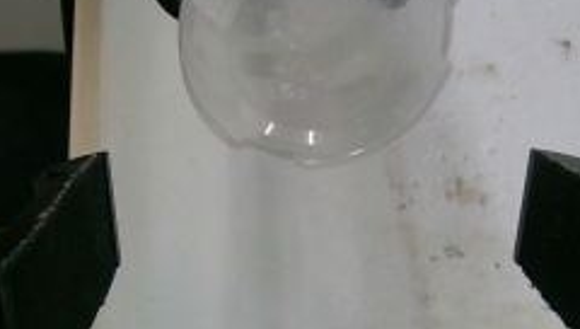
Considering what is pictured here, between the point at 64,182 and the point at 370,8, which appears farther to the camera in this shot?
the point at 370,8

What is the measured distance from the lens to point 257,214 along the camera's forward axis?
24.7cm

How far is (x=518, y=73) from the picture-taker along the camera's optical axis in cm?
29.3

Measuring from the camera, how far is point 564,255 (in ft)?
0.301

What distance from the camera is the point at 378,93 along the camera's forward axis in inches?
4.71

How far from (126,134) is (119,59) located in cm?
4.5

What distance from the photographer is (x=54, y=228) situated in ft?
0.248

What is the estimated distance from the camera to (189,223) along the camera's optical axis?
242 millimetres

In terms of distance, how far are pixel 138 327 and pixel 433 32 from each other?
174mm

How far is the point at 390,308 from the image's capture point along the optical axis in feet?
0.775

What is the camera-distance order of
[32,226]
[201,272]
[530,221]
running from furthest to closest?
[201,272] > [530,221] > [32,226]

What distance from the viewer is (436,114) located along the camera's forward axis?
277mm

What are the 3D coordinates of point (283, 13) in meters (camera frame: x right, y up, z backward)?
(-0.001, 0.033, -0.114)

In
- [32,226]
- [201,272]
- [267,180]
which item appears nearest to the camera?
[32,226]

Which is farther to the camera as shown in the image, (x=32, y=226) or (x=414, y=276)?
(x=414, y=276)

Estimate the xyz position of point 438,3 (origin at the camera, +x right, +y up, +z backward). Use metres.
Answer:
(0.031, 0.034, -0.113)

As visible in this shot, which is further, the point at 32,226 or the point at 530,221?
the point at 530,221

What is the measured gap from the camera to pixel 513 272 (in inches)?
9.77

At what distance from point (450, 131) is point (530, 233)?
0.586ft

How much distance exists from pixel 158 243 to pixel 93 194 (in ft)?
0.501

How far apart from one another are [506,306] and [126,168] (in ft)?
0.611

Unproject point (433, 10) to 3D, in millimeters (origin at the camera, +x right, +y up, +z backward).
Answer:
(31, 33, -113)
